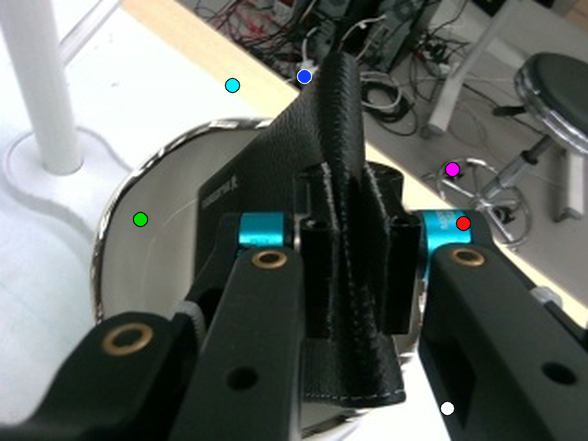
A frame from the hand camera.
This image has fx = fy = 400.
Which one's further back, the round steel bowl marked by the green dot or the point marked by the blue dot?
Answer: The point marked by the blue dot.
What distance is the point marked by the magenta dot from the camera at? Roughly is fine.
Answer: 129 cm.
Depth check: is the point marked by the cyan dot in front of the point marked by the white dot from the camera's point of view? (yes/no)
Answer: No.
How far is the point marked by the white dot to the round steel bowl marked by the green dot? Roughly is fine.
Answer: 14 cm.
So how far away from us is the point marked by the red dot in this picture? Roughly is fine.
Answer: 9 cm.
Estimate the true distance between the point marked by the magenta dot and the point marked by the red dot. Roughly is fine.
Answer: 131 cm.
